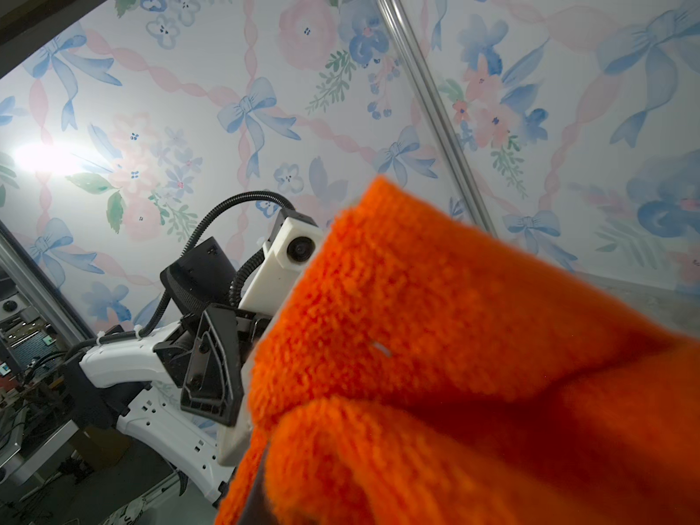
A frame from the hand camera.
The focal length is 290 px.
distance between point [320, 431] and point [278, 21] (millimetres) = 815
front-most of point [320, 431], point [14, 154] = point [320, 431]
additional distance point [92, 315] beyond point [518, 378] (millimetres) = 558
